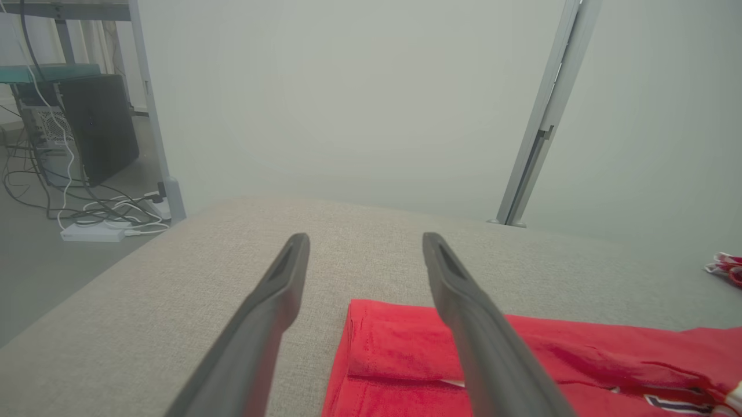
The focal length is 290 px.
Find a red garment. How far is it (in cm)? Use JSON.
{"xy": [629, 371], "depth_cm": 19.1}
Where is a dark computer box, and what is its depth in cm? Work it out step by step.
Location: (94, 119)
Edge pixels: (67, 79), (90, 185)
Size in the image = sqrt((90 - 67)^2 + (185 - 79)^2) = 108 px
Real size: about 42.6 cm
Distance from the camera = focal length * real size / size in the image = 290 * 42.6 / 108 = 114.4 cm
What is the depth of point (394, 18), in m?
0.591
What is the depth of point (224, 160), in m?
0.773
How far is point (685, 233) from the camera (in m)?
0.736
